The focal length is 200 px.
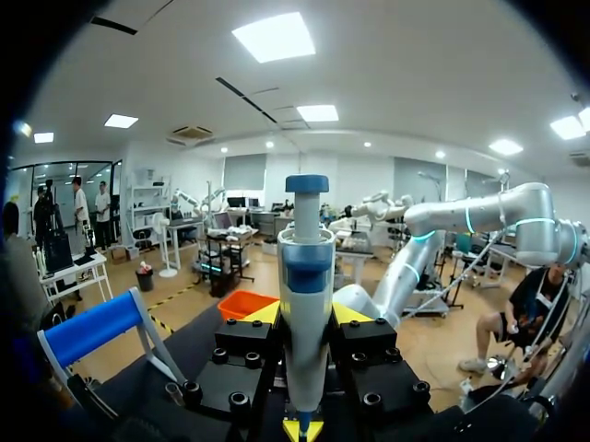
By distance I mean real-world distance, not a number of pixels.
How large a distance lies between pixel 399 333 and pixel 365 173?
13.943 feet

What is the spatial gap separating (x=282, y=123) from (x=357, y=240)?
2719 mm

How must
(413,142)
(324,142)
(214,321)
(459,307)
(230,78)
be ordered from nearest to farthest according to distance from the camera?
(214,321) < (230,78) < (459,307) < (413,142) < (324,142)

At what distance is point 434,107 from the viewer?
6.089 feet

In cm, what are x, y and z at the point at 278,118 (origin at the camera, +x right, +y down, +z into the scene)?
(-46.0, -200.0, 305.6)

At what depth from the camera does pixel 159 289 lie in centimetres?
200.8

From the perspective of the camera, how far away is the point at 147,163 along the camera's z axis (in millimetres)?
3304

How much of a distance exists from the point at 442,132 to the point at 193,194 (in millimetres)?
6178

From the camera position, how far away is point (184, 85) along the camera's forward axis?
155.4cm

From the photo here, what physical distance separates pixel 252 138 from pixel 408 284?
4.306 m

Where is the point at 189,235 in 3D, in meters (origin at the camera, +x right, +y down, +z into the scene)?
(-2.880, 0.117, 4.297)

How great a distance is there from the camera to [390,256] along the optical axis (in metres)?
4.293

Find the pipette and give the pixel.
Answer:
[307,305]

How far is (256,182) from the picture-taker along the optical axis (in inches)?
224.29

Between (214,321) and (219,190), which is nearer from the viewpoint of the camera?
(214,321)

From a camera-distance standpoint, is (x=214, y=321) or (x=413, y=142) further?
(x=413, y=142)

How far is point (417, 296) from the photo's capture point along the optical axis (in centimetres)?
182.2

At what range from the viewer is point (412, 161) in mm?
4559
